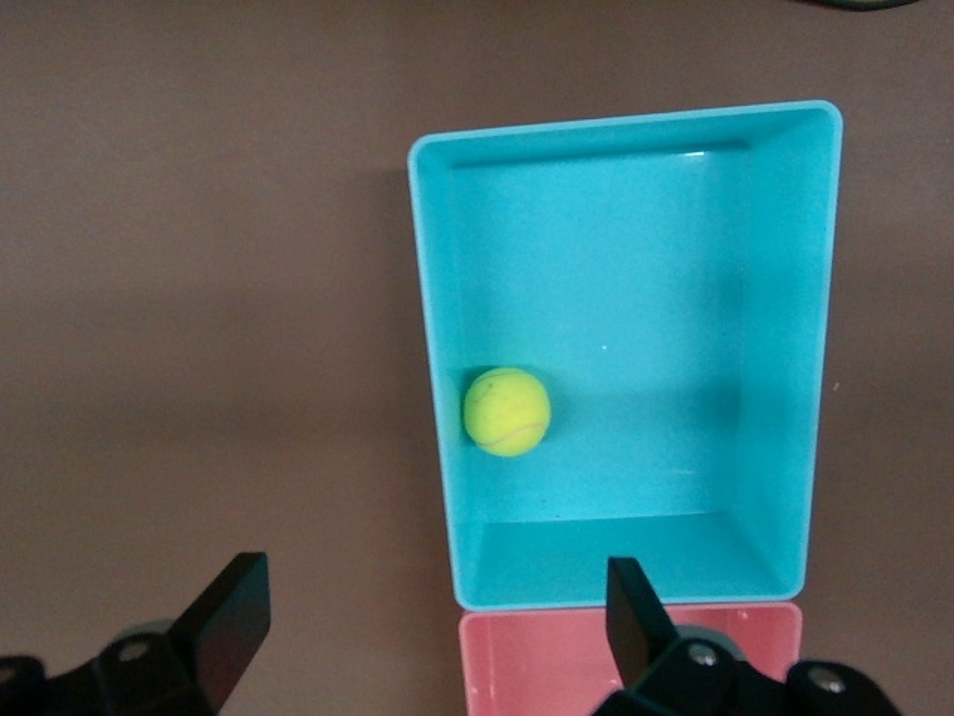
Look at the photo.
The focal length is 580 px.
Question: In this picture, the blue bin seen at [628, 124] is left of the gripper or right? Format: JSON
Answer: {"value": "right"}

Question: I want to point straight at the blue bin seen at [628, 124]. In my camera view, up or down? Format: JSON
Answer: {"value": "up"}

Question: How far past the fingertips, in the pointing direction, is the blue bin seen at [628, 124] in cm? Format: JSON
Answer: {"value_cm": 17.5}

